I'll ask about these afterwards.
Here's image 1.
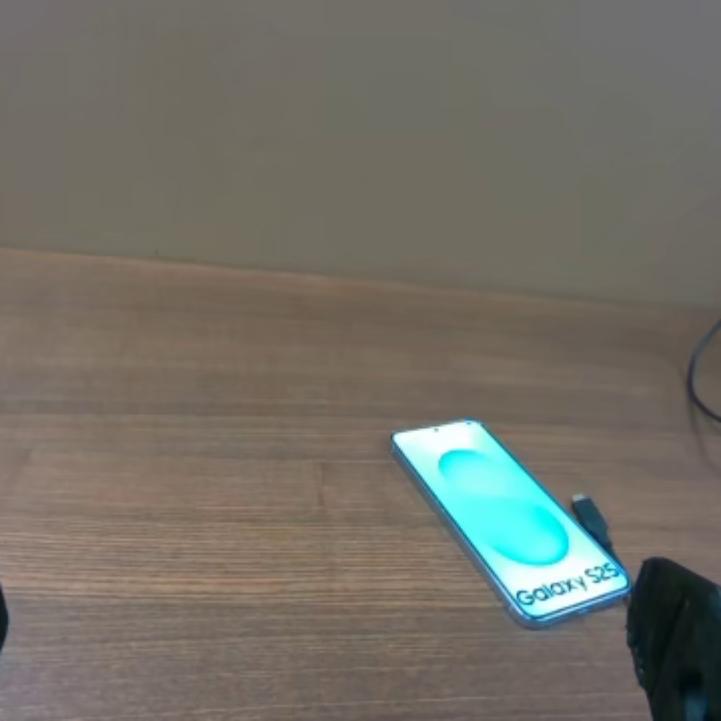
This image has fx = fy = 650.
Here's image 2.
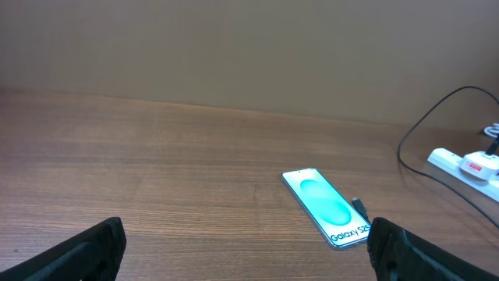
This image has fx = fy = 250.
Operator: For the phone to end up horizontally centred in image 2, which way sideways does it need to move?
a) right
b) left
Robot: b
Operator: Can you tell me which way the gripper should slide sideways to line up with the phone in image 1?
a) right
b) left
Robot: a
